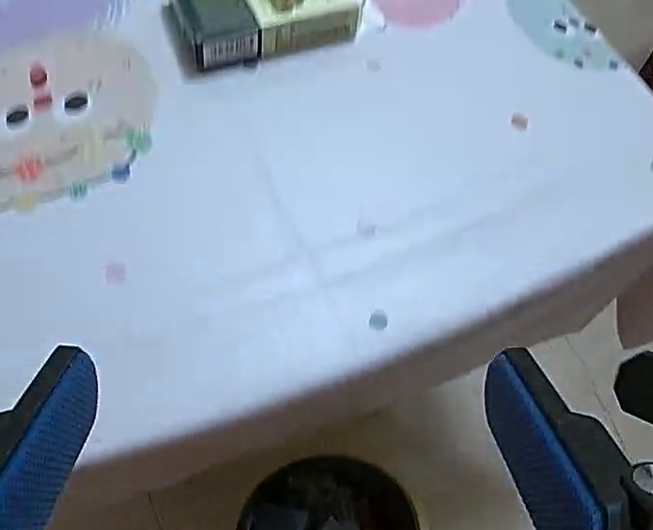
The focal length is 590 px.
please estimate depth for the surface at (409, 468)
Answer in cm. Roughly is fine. Estimated at 92 cm.
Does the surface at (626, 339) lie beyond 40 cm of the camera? Yep
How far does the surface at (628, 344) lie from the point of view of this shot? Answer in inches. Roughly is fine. I'd estimate 22 in.
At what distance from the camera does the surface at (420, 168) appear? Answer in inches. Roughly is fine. The depth is 15 in.
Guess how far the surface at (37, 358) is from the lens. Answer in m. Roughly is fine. Estimated at 0.30 m.
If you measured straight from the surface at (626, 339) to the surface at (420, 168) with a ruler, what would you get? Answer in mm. I'd say 343 mm.
